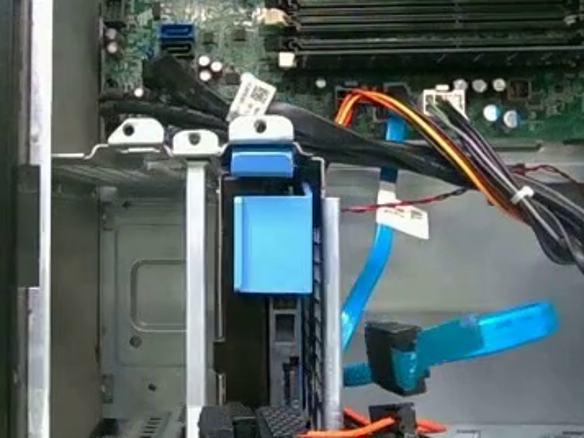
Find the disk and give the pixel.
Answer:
(269, 344)

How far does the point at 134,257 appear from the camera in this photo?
32.7 centimetres

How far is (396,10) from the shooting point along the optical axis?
311mm

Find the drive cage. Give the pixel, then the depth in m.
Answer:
[139,280], 0.327 m

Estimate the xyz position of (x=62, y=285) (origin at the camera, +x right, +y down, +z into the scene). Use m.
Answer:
(-0.092, 0.027, 0.254)

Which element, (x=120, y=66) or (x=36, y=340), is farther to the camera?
(x=120, y=66)

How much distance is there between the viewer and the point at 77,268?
276mm

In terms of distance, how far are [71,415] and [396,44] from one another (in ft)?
0.714

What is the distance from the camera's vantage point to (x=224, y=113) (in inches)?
10.03

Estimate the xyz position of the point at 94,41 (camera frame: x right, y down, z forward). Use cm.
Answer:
(-9.3, -8.3, 29.2)

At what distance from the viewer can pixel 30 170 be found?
0.528 feet

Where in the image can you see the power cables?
(380, 432)

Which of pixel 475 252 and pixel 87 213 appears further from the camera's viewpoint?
pixel 475 252

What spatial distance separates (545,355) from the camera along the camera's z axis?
13.47 inches

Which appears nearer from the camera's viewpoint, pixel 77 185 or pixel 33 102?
pixel 33 102

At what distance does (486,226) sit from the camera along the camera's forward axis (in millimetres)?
341

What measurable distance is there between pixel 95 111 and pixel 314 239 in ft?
0.513

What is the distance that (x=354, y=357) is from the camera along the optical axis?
1.100 ft

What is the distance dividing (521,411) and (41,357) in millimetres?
258

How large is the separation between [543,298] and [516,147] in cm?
7.6
